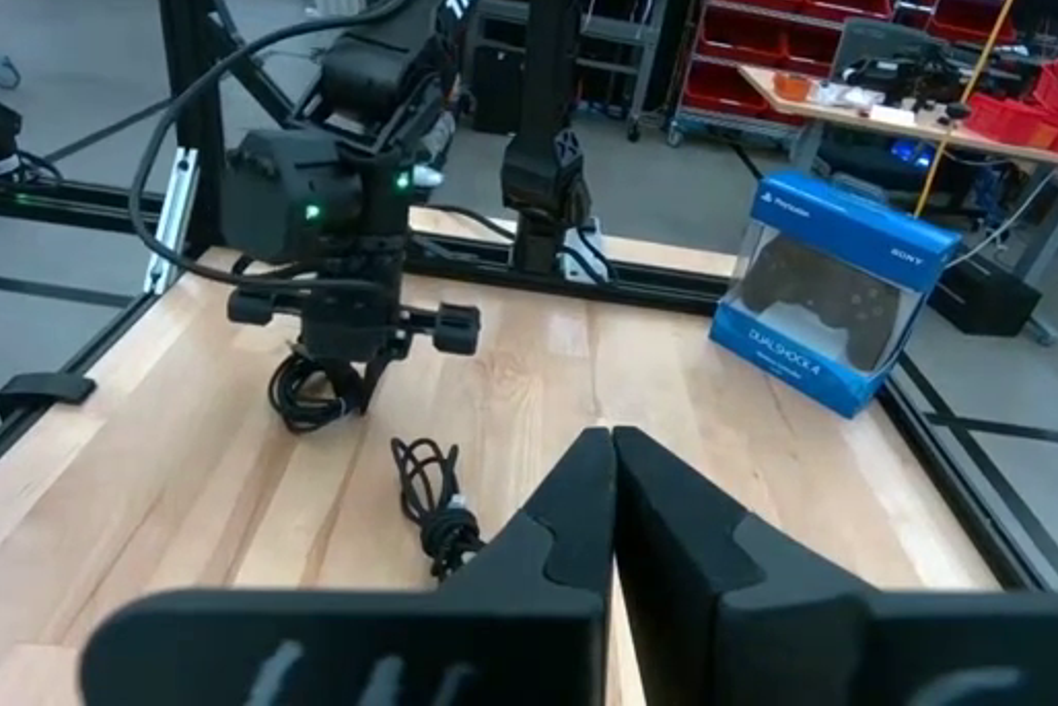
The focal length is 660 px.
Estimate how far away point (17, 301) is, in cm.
194.2
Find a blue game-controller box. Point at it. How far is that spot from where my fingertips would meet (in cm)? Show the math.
Where the fingertips would meet: pixel (601, 449), depth ≈ 10.9 cm
Blue game-controller box: pixel (838, 262), depth ≈ 60.6 cm
Forward = object depth - fingertip depth = 60.6 - 10.9 = 49.7 cm
Right of the fingertips ≈ 26.7 cm
Down from the fingertips ≈ -8.7 cm
Straight-line distance = sqrt(forward^2 + right^2 + down^2) = sqrt(49.7^2 + 26.7^2 + (-8.7)^2) = 57.1 cm
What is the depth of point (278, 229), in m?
0.373
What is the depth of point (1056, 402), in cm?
232.9
